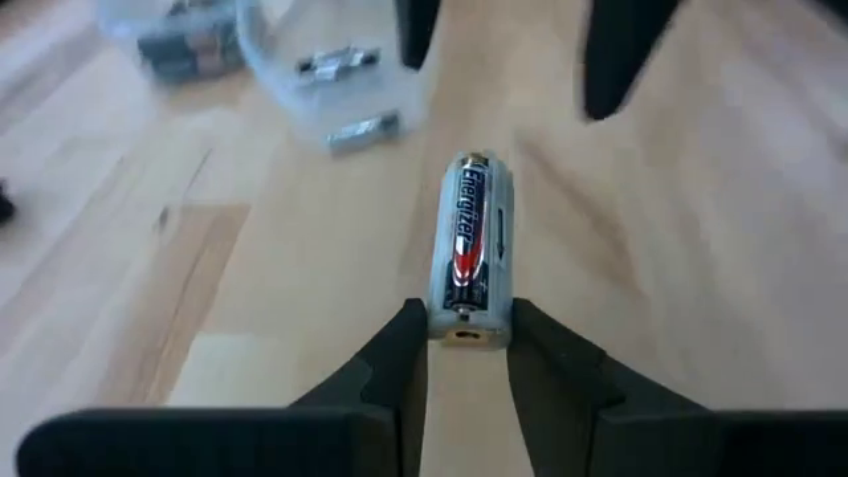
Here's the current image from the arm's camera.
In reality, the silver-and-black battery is 2.0 cm wide.
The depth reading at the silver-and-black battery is 9.8 cm.
